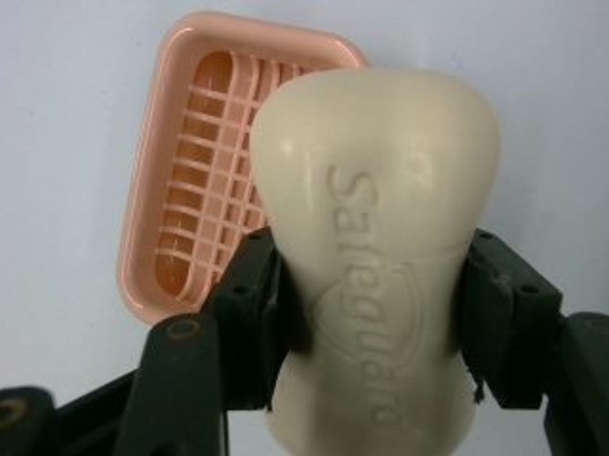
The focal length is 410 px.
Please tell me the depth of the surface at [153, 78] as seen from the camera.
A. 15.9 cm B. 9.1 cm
A. 15.9 cm
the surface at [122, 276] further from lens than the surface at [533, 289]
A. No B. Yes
B. Yes
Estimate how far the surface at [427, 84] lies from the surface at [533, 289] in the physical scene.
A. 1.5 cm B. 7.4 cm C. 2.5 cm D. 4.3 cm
D. 4.3 cm
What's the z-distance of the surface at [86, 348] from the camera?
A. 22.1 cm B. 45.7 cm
A. 22.1 cm
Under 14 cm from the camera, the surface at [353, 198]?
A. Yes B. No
A. Yes
